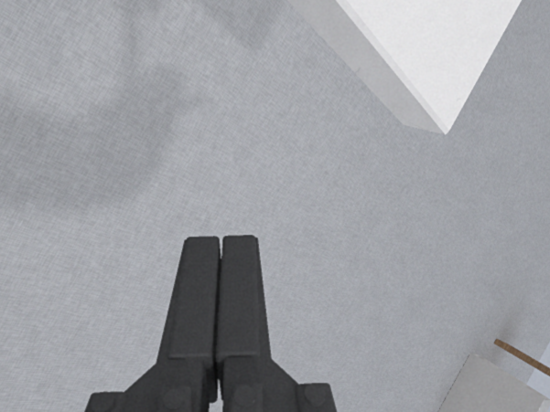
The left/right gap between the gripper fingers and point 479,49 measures 12.1 centimeters to the right.
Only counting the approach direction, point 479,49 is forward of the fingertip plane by 10.0 centimeters.
